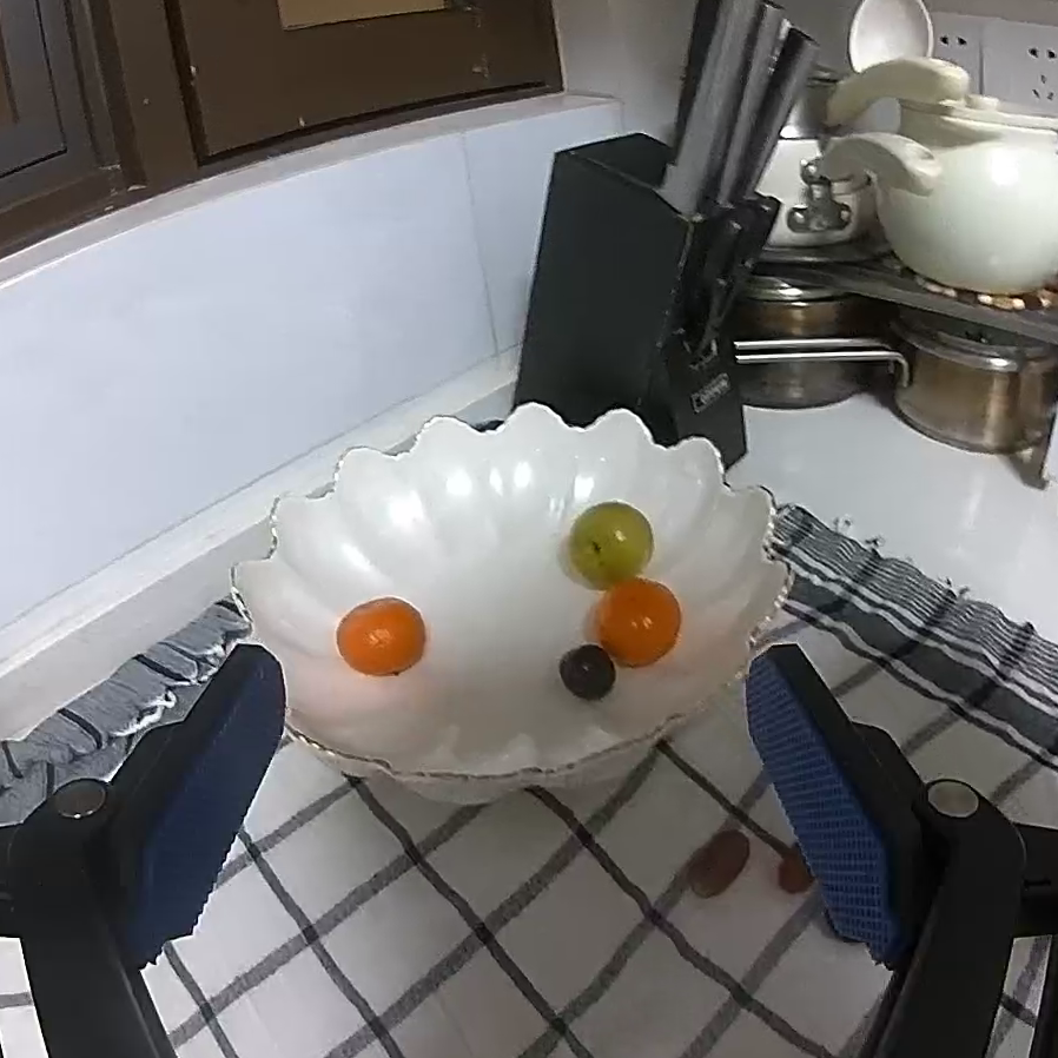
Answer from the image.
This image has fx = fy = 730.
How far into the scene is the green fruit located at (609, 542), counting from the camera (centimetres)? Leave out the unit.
39.1
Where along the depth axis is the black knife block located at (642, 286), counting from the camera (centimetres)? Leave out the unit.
41.6
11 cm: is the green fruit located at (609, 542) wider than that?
No.
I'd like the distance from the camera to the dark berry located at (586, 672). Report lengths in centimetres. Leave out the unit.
33.8
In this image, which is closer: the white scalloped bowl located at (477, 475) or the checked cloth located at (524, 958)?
checked cloth
